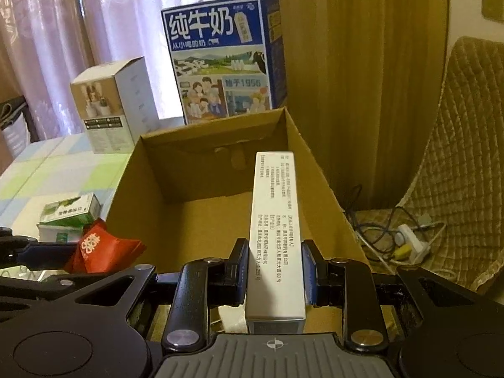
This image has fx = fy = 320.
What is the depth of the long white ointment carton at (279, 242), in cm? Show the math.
Actual size ≈ 2.2 cm
Endpoints: (249, 242), (302, 242)
Apparent size = 302 − 249 = 53 px
Distance from the camera = focal length × actual size / apparent size = 320 × 2.2 / 53 = 13.3 cm
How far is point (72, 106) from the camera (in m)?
1.430
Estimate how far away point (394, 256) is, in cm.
70.2
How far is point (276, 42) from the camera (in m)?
0.565
